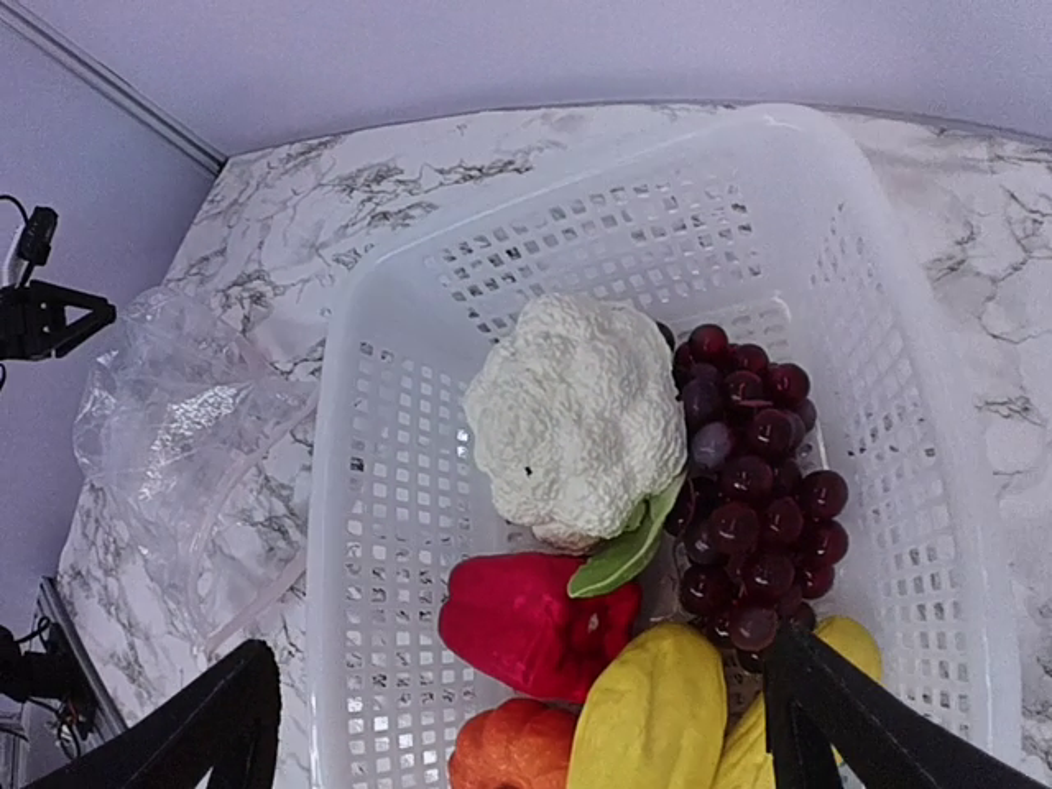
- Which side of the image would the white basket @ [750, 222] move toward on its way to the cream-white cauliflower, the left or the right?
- left
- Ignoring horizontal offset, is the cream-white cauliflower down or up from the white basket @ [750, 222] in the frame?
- down
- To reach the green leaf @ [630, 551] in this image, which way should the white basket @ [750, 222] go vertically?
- down
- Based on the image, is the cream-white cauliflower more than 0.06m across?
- yes
